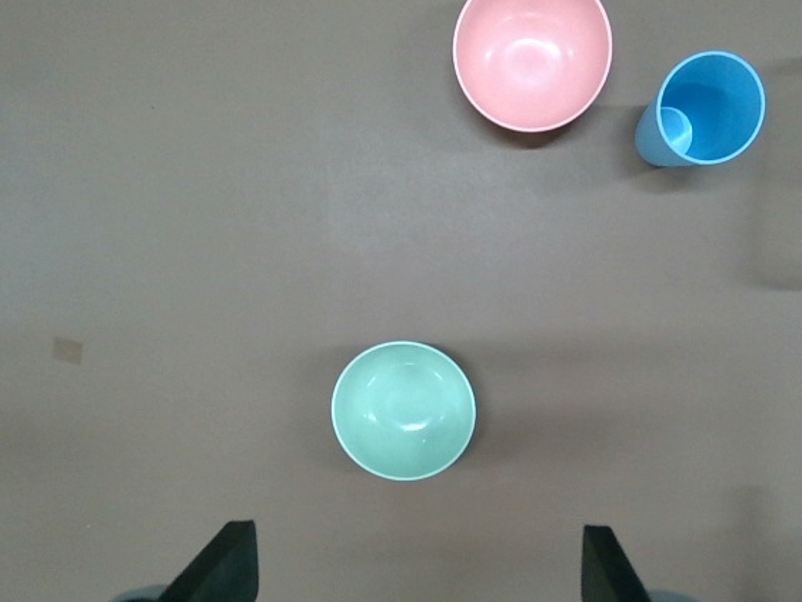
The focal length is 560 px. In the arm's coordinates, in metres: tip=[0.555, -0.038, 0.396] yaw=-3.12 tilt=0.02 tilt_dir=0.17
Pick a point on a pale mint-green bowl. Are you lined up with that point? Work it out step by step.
Pale mint-green bowl: pixel (402, 403)
Where the gripper would land: (456, 347)
Gap right in the picture ≈ -0.055 m
Gap up in the picture ≈ -0.057 m
Picture right, in the arm's axes = (cos(yaw), sin(yaw)) = (cos(-3.12), sin(-3.12)) = (-1.000, -0.022)
Picture up, in the arm's axes = (-sin(yaw), cos(yaw)) = (0.022, -1.000)
Move = gap right · picture right + gap up · picture up = -0.055 · (-1.000, -0.022) + (-0.057) · (0.022, -1.000) = (0.054, 0.058) m
New position = tip + move = (0.555, -0.038) + (0.054, 0.058) = (0.609, 0.020) m
Distance to move = √(0.054² + 0.058²) = 0.079 m
Lined up (within 0.02 m)? 0.079 ≥ 0.02, so no
